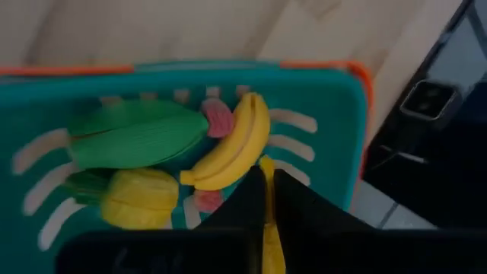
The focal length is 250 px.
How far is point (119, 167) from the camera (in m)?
0.177
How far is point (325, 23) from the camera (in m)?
0.236
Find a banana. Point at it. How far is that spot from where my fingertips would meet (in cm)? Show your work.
Where the fingertips would meet: pixel (268, 182), depth ~ 11.0 cm
Banana: pixel (224, 166), depth ~ 20.7 cm
Forward = object depth - fingertip depth = 20.7 - 11.0 = 9.7 cm
Right of the fingertips ~ -2.8 cm
Down from the fingertips ~ 0.3 cm
Distance = sqrt(forward**2 + right**2 + down**2) = sqrt(9.7**2 + (-2.8)**2 + 0.3**2) = 10.1 cm
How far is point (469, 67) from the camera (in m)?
0.332
